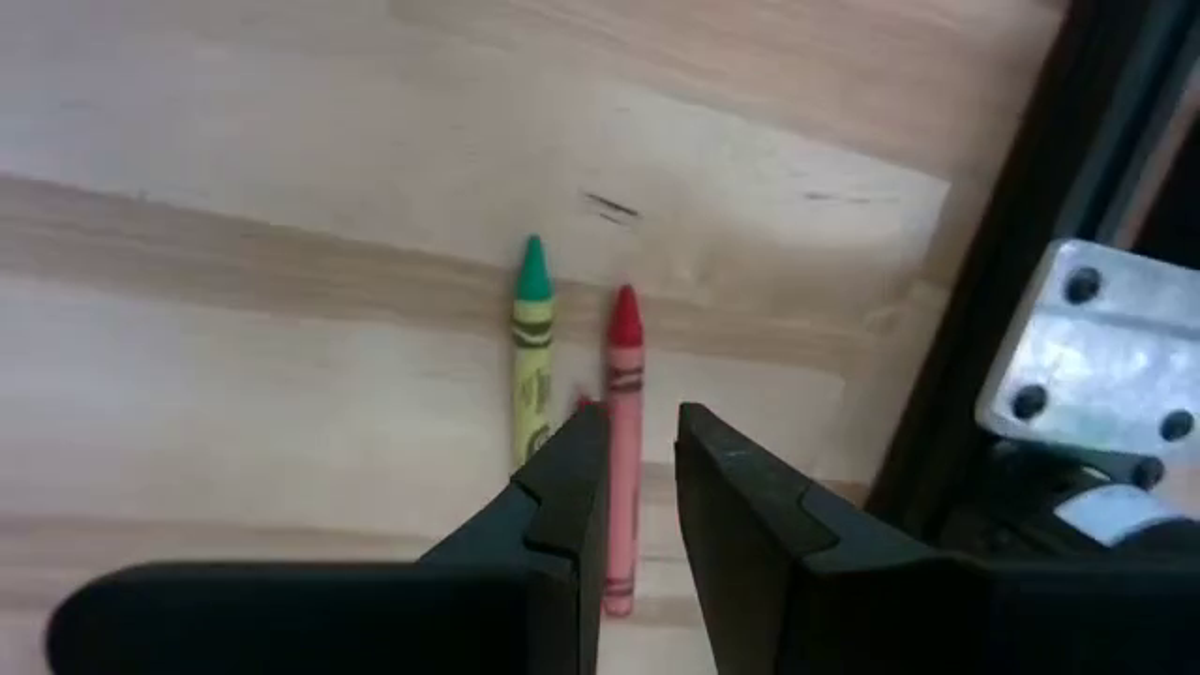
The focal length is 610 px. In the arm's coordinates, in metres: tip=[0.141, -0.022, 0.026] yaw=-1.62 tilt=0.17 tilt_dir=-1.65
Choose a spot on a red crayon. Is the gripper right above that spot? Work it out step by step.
Red crayon: pixel (627, 347)
Going straight down, the gripper lands at: (612, 356)
Offset right in the image ≈ 0.004 m
Offset up in the image ≈ 0.003 m
Image right, in the arm's axes = (cos(yaw), sin(yaw)) = (cos(-1.62), sin(-1.62)) = (-0.049, -0.999)
Image up, in the arm's axes = (-sin(yaw), cos(yaw)) = (0.999, -0.049)
Move = offset right × image right + offset up × image up = 0.004 × (-0.049, -0.999) + 0.003 × (0.999, -0.049) = (0.003, -0.004) m
Target = tip + move = (0.141, -0.022) + (0.003, -0.004) = (0.144, -0.026) m
Length of the move = √(0.003² + (-0.004)²) = 0.005 m
Lined up (within 0.02 m)? 0.005 < 0.02, so yes
